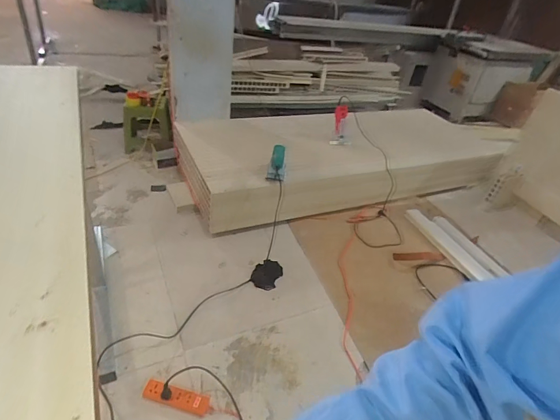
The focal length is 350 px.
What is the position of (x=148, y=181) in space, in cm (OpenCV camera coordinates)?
(-82.8, -17.9, 222.6)

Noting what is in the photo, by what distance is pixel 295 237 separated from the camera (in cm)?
191.6

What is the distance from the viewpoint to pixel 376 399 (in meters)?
0.322

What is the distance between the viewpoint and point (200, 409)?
115.7 centimetres

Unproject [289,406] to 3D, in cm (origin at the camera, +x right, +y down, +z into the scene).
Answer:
(3.2, 67.0, 120.8)

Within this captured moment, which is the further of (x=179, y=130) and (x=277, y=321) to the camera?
(x=179, y=130)

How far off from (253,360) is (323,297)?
45.7 centimetres

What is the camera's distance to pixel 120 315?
134.7cm

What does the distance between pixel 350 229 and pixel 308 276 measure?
0.494 meters

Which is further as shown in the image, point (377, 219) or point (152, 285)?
point (377, 219)

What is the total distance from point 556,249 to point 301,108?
1944 millimetres

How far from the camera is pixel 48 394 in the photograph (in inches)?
14.76

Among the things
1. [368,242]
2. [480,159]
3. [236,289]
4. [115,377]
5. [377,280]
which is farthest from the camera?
[480,159]

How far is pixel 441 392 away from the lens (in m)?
0.319

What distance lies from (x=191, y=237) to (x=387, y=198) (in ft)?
4.090

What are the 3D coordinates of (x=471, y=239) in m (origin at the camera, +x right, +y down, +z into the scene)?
(1.159, 0.180, 2.148)

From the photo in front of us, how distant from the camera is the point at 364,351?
1478 mm

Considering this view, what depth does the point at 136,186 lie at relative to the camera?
2166 mm

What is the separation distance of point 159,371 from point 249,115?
205.0cm

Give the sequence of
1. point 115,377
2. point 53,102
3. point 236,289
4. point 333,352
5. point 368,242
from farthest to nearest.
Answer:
1. point 368,242
2. point 236,289
3. point 333,352
4. point 115,377
5. point 53,102

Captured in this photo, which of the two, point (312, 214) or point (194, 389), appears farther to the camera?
point (312, 214)

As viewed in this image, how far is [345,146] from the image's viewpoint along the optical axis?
7.333 feet

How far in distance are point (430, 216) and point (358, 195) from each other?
0.521m
